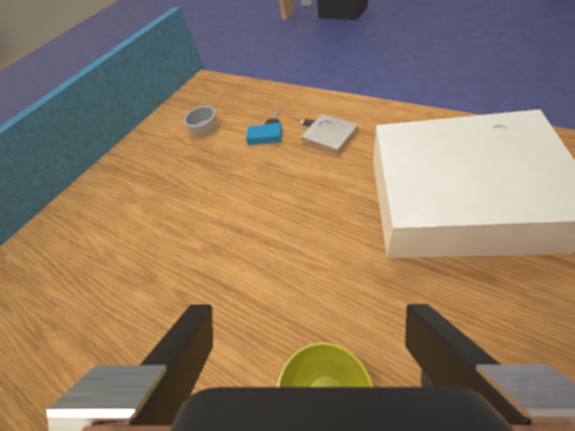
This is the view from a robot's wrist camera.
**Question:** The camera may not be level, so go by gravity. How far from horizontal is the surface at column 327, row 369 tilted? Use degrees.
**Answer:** 42 degrees.

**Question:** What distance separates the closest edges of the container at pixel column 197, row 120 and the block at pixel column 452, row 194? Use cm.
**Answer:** 29.2 cm.

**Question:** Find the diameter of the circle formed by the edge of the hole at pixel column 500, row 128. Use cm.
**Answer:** 1.5 cm.

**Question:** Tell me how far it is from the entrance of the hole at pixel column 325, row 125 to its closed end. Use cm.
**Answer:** 0.4 cm.

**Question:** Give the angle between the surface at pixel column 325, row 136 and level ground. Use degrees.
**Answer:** 1 degree.

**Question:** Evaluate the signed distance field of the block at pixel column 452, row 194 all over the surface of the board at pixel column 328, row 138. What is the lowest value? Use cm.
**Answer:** 5.2 cm.

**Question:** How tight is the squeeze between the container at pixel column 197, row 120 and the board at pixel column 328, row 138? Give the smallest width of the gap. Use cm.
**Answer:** 17.2 cm.

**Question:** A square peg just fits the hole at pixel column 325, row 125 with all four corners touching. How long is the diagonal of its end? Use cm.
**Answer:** 2.4 cm.

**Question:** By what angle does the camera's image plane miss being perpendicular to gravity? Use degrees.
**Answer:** 37 degrees.

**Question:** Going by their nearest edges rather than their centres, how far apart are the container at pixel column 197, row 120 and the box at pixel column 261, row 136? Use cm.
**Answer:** 6.8 cm.

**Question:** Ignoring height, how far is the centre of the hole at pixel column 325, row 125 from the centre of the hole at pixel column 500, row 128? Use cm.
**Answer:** 23.3 cm.

